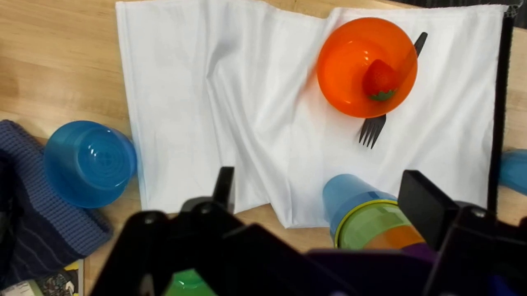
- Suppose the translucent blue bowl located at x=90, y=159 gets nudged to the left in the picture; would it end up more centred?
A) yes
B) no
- B
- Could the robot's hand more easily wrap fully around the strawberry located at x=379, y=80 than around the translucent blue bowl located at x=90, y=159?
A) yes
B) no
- A
